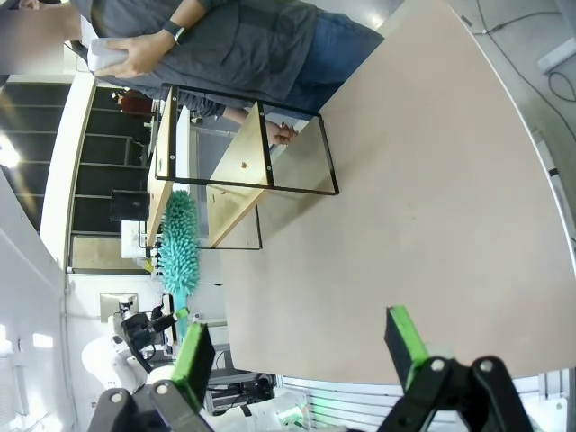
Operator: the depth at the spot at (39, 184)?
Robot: ~365.9 cm
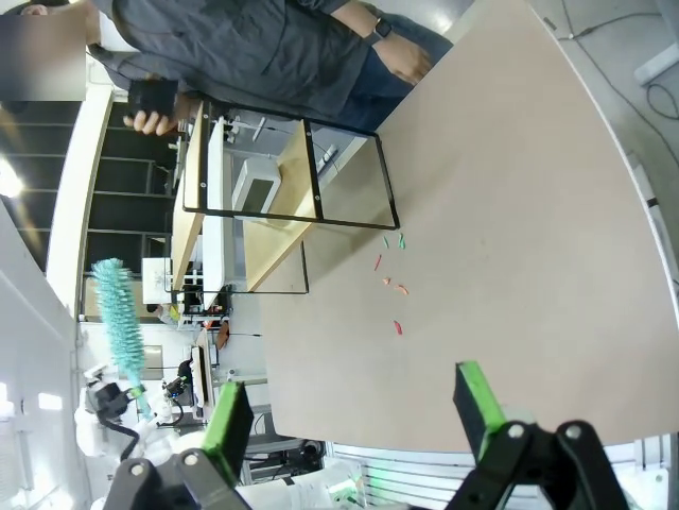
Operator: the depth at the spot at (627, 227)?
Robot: ~30.1 cm
